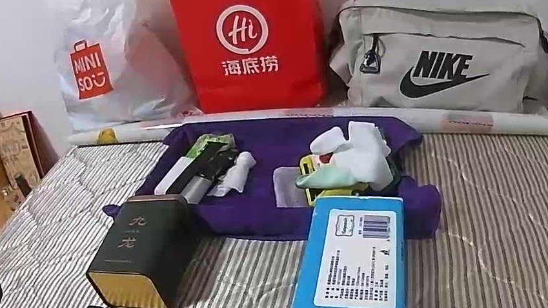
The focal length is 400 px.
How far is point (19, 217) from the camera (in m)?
0.569
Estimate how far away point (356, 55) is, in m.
0.604
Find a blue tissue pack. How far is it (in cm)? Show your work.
Position in the image: (354, 270)
Edges: (297, 278), (406, 281)
Span in the image = √((406 - 297)² + (281 - 278)²) = 109 px
Actual span ≈ 9.1 cm
Distance = focal length × actual span / span in the image = 400 × 9.1 / 109 = 33.4 cm
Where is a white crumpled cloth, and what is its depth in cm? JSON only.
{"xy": [357, 148], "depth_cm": 43.4}
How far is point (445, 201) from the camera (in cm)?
45.8
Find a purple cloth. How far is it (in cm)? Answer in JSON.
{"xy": [251, 212], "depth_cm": 44.0}
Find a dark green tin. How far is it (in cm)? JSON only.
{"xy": [141, 254], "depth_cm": 37.1}
